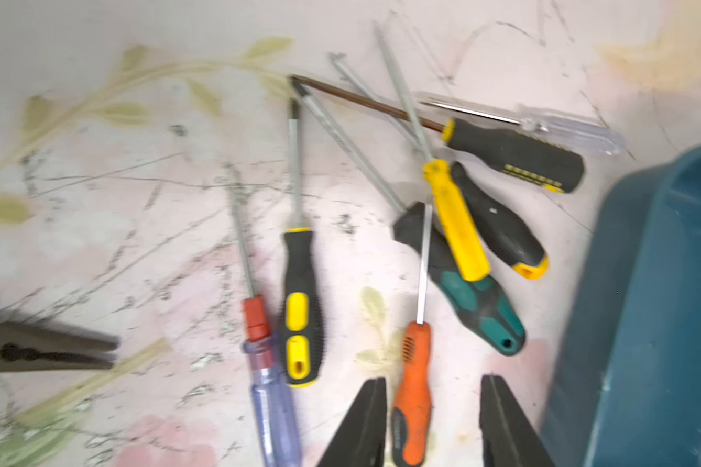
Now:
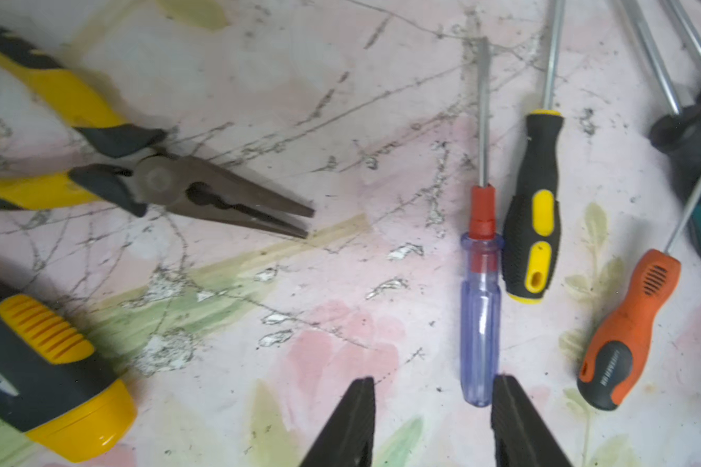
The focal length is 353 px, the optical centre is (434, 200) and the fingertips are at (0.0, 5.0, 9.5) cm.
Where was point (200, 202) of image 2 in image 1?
[12, 358]
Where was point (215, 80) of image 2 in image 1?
[24, 259]
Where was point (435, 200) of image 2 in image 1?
[224, 313]
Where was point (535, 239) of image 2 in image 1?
[290, 335]
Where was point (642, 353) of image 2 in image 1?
[417, 414]
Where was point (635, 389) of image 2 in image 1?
[443, 443]
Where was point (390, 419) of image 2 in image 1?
out of view
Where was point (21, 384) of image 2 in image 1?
out of view
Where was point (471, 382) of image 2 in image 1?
out of view
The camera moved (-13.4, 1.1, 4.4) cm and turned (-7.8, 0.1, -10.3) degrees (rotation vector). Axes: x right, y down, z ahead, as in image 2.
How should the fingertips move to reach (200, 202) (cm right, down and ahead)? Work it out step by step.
Same point in image 1: (12, 358)
Lens distortion: small
With the camera's turn undone = (12, 358) rotated by (7.8, -0.1, 10.3) degrees = (9, 230)
Shift in x = 9 - 200 = -191 px
Pixels from centre = 9 - 434 = -425 px
Depth = (focal length * move right - pixels from centre * move ahead) / shift = (353 * (-13.4) - (-425) * 4.4) / (-191) = (-4730.2 - (-1870)) / (-191) = -2860.2 / (-191) = 15.0 cm
Right of the camera = (x - centre x) * depth / focal length = (200 - 434) * 15.0 / 353 = -9.9 cm
Down from the camera = (y - centre y) * depth / focal length = (202 - 200) * 15.0 / 353 = 0.1 cm
From the fingertips = (right, down, depth) - fingertips = (-9.9, 0.1, 15.0) - (0.0, 5.0, 9.5) = (-9.9, -4.9, 5.5) cm
Would closing now pinch that exact spot? no
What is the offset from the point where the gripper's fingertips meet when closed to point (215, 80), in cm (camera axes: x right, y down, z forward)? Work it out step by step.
Same point in image 1: (24, 259)
Lens distortion: small
With the camera's turn undone = (24, 259) rotated by (7.8, -0.1, 10.3) degrees = (23, 137)
Shift in x = 23 - 215 = -192 px
Pixels from centre = 23 - 434 = -411 px
Depth = (focal length * move right - pixels from centre * move ahead) / shift = (353 * (-13.4) - (-411) * 4.4) / (-192) = (-4730.2 - (-1808.4)) / (-192) = -2921.8 / (-192) = 15.2 cm
Right of the camera ≈ -9.5 cm
Down from the camera ≈ -4.8 cm
From the fingertips = (right, down, depth) - fingertips = (-9.5, -4.8, 15.2) - (0.0, 5.0, 9.5) = (-9.5, -9.8, 5.7) cm
Would closing now pinch that exact spot? no
